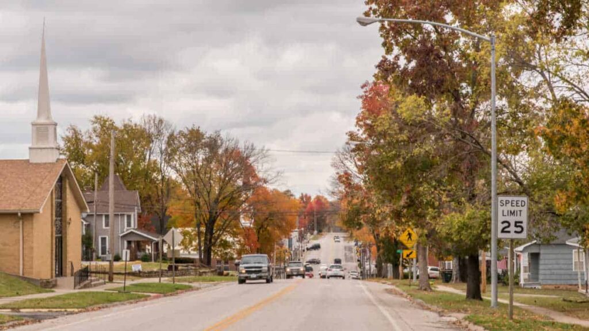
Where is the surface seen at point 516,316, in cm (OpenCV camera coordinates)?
(605, 412, 2233)

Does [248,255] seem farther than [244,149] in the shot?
No

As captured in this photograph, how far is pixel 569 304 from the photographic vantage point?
98.3ft

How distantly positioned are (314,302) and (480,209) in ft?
22.7

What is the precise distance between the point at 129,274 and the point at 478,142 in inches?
1330

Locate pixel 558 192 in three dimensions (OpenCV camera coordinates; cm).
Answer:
(588, 61, 1823)

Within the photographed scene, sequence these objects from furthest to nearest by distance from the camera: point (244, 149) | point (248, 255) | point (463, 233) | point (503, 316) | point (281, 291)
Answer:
point (244, 149) → point (248, 255) → point (281, 291) → point (463, 233) → point (503, 316)

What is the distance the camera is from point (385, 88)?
162ft

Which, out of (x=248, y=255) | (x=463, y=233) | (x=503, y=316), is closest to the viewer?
(x=503, y=316)

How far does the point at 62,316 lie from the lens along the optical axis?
23.0m

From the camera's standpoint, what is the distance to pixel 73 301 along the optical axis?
91.7 ft

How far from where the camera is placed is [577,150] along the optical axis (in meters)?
17.3

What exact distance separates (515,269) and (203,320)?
41630 millimetres

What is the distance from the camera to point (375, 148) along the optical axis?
101 ft

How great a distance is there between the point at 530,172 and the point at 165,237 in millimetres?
21970

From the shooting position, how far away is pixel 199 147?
74.6 meters

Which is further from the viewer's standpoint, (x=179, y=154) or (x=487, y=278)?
(x=179, y=154)

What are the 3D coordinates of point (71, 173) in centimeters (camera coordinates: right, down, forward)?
(-1172, 44, 4297)

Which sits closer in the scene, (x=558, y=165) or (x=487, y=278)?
(x=558, y=165)

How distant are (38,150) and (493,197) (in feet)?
86.9

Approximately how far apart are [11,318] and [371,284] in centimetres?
3484

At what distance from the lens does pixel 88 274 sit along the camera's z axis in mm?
44938

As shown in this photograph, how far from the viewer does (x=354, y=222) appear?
189ft
